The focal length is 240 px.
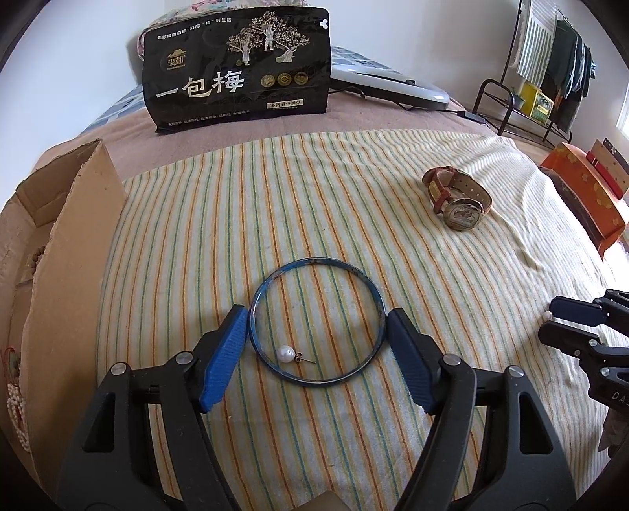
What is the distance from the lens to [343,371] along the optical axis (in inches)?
4.06

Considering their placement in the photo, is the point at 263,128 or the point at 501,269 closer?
the point at 501,269

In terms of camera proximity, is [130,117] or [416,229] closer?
[416,229]

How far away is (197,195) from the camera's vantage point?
0.555 ft

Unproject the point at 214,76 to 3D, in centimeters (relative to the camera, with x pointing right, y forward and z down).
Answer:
(-12.0, 21.7, -20.3)

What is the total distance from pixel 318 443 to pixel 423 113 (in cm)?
43.2

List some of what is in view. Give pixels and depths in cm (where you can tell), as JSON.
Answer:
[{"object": "orange box", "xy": [585, 196]}, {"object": "white ring light", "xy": [388, 84]}, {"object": "black snack bag", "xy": [236, 71], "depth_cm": 22.1}, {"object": "red-brown strap", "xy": [442, 195], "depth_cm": 16.0}, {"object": "blue bangle", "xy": [317, 322]}, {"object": "pearl stud earring", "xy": [285, 354], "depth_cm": 10.4}]

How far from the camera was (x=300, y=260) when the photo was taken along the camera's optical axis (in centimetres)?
13.7

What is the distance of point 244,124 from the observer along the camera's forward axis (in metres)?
0.253

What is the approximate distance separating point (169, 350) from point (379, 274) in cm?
12.3

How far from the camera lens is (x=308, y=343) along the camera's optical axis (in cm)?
11.1

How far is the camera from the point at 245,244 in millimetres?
144

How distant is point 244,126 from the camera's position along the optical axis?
25.0cm

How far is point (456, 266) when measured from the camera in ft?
0.465

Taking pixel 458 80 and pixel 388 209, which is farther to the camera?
pixel 458 80

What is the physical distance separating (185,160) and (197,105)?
95 mm

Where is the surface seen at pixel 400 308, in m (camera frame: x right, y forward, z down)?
(0.042, 0.112, 0.030)

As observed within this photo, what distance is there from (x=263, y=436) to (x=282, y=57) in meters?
0.341
